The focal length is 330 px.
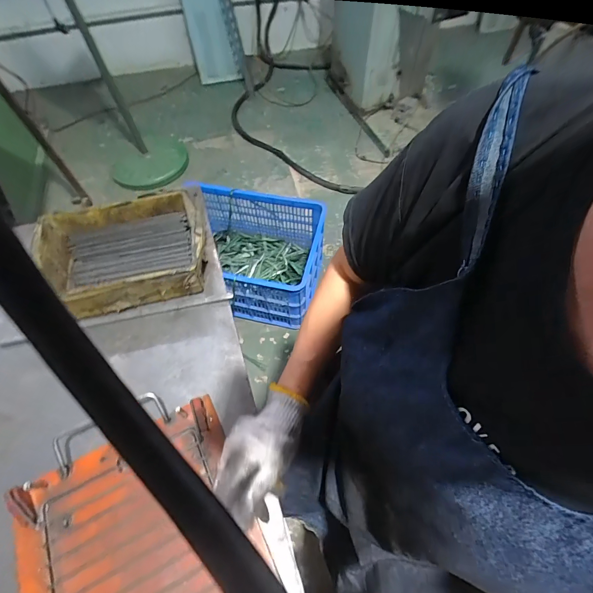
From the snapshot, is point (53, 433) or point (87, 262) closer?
point (53, 433)

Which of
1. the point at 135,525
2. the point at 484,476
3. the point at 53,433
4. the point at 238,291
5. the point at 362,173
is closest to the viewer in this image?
the point at 484,476

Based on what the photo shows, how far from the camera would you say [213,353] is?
0.493 meters

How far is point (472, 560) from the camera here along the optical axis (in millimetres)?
238

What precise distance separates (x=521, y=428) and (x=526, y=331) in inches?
2.47

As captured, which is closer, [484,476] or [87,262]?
[484,476]

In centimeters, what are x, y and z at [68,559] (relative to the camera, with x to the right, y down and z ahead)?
(-24.7, 28.5, 35.3)

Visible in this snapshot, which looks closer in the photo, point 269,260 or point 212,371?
point 212,371

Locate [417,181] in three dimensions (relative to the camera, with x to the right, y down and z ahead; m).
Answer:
(0.091, -0.086, 0.243)

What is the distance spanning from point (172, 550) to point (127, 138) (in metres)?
2.180

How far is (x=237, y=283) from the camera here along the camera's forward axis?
1.074 meters

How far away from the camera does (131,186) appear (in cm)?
169.0

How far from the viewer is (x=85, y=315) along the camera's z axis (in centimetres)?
50.5

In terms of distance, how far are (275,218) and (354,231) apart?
0.988 meters

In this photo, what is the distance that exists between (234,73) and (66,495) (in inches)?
105.54

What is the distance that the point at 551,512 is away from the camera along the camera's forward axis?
7.53 inches

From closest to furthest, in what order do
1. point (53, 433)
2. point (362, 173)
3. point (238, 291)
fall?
point (53, 433)
point (238, 291)
point (362, 173)

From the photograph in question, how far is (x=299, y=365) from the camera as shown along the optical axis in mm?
392

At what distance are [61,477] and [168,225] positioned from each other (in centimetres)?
39.9

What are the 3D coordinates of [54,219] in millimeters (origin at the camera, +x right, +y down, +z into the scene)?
(-407, -130, 547)

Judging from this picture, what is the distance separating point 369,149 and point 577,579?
1714 mm

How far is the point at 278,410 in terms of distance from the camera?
14.73 inches

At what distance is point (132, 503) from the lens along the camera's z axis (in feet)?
1.258
